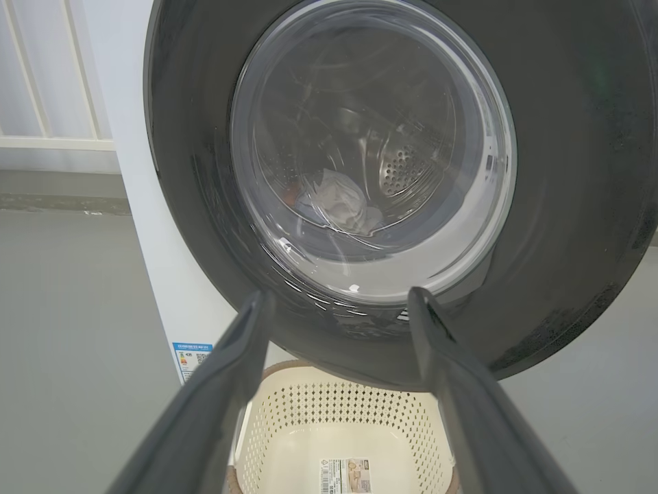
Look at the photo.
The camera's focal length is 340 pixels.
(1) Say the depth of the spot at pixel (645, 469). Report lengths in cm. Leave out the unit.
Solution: 47.7
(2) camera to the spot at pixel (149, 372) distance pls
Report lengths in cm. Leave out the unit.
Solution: 62.4
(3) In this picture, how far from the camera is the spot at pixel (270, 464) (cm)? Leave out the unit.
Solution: 50.2
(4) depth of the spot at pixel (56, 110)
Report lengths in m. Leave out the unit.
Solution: 1.015
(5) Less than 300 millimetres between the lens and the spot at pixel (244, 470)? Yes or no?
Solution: No
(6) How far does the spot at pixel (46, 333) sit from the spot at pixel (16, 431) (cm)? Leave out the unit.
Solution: 21.4
